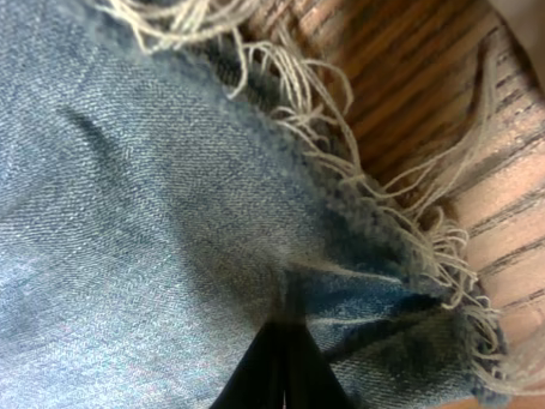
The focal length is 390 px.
**What depth would a depth sensor at the camera report for pixel (540, 198)?**
About 64 mm

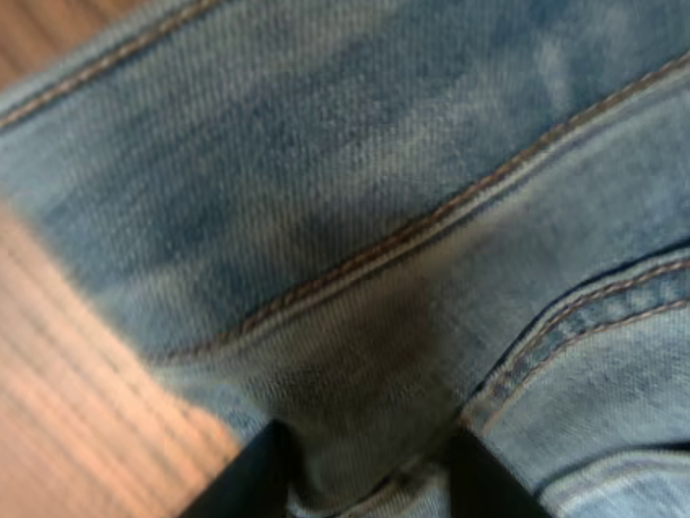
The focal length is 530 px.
**What depth would a depth sensor at the camera report for pixel (251, 48)?**
About 107 mm

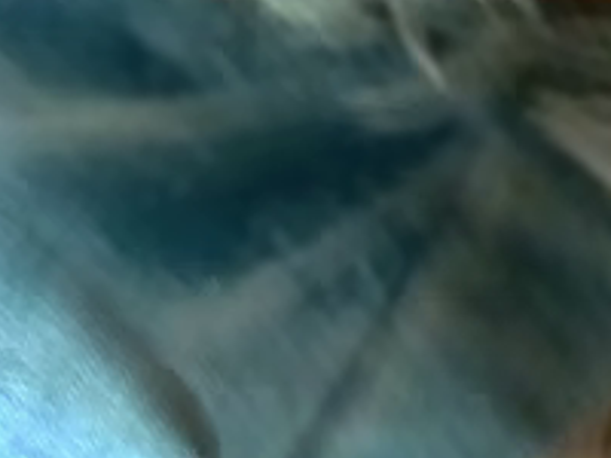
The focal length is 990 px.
**What depth would a depth sensor at the camera report for pixel (96, 370)?**
About 98 mm

